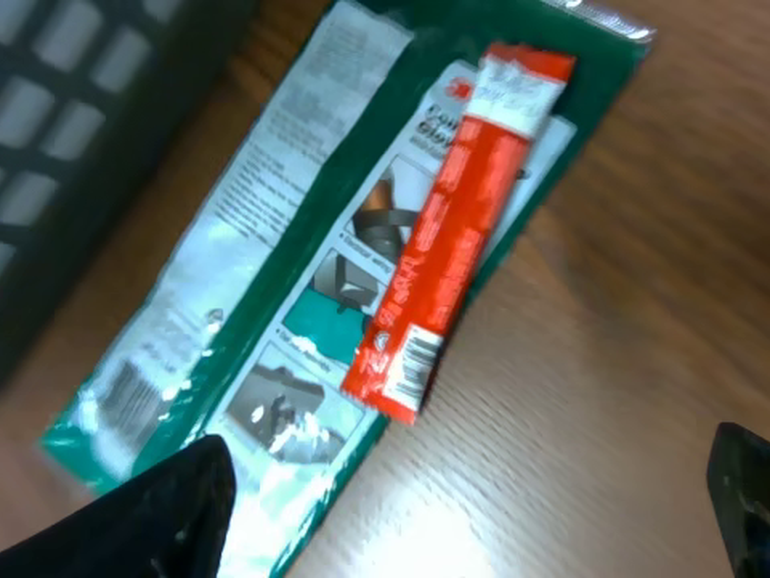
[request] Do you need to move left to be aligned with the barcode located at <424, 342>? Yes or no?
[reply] yes
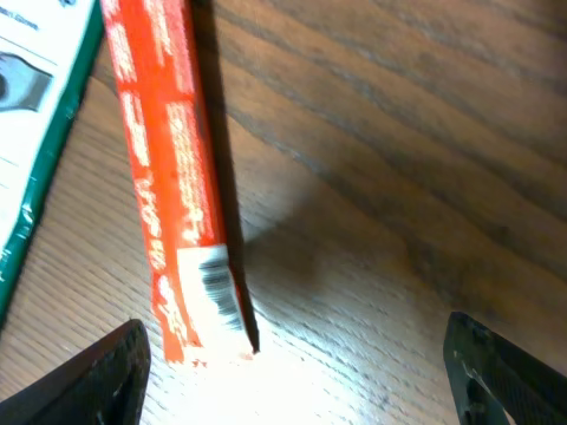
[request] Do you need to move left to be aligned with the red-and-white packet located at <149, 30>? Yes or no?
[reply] yes
